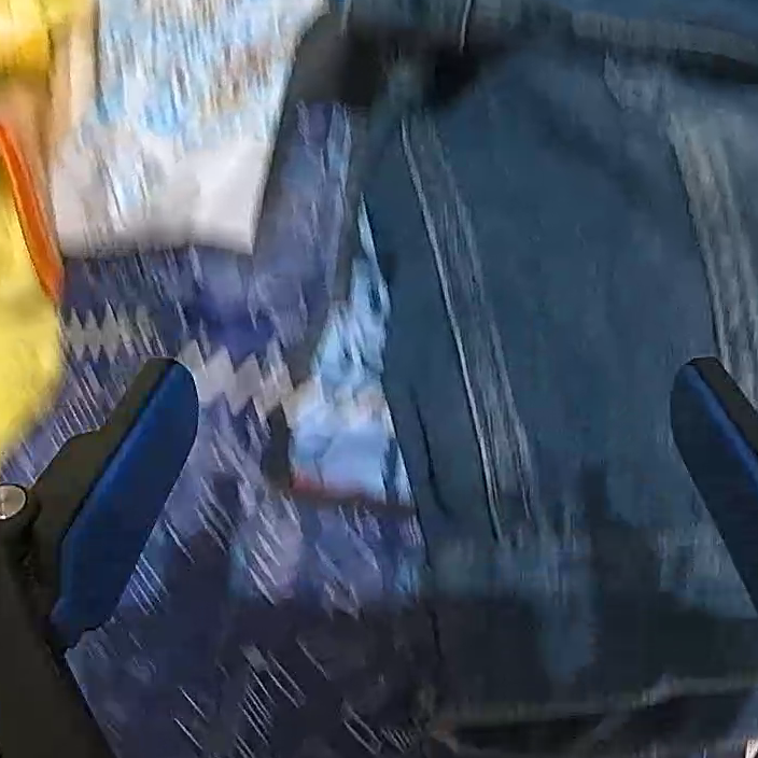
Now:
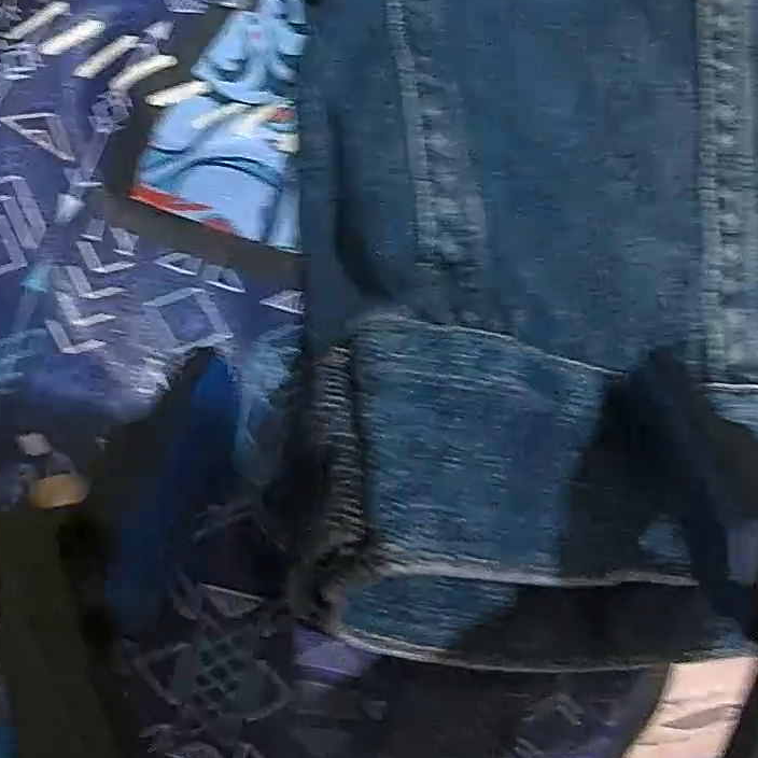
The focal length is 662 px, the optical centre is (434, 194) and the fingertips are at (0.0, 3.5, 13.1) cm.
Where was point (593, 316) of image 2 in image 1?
[634, 498]
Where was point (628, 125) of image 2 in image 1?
[650, 321]
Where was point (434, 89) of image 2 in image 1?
[482, 347]
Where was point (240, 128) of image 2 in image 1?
[354, 423]
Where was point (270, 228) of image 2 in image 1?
[391, 488]
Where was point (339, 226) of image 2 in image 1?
[432, 478]
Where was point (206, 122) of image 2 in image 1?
[328, 428]
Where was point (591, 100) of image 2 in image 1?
[617, 308]
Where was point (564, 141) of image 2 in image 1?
[593, 358]
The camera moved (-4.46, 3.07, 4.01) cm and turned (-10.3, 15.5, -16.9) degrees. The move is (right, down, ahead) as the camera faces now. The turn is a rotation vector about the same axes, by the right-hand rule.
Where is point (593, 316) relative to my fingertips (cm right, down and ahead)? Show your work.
In image 1: (634, 498)
Lens distortion: significant, but it mostly cancels in the depth
Without the rotation = (634, 498) rotated by (10.3, -15.5, 16.9) degrees = (374, 374)
Shift in x = 374 − 593 = -219 px
Pixels from centre = 374 − 434 = -60 px
Depth = (focal length × move right − pixels from centre × move ahead) ÷ shift = (662 × (-4.46) − (-60) × 4.01) ÷ (-219) = (-2952.52 − (-240.6)) ÷ (-219) = -2711.92 ÷ (-219) = 12.4 cm
Right of the camera ≈ 3.1 cm
Down from the camera ≈ 2.4 cm
Offset = (right, down, depth) − fingertips = (3.1, 2.4, 12.4) − (0.0, 3.5, 13.1) = (3.1, -1.1, -0.7) cm
If I closed now, would that point be between the fingertips? maybe
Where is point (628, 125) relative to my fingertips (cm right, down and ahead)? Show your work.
In image 1: (650, 321)
Lens distortion: small
Without the rotation = (650, 321) rotated by (10.3, -15.5, 16.9) degrees = (437, 227)
Shift in x = 437 − 628 = -191 px
Pixels from centre = 437 − 434 = 3 px
Depth = (focal length × move right − pixels from centre × move ahead) ÷ shift = (662 × (-4.46) − 3 × 4.01) ÷ (-191) = (-2952.52 − 12.03) ÷ (-191) = -2964.55 ÷ (-191) = 15.5 cm
Right of the camera ≈ 4.7 cm
Down from the camera ≈ -1.7 cm
Offset = (right, down, depth) − fingertips = (4.7, -1.7, 15.5) − (0.0, 3.5, 13.1) = (4.7, -5.2, 2.4) cm
If I closed now, would that point be between the fingertips? no
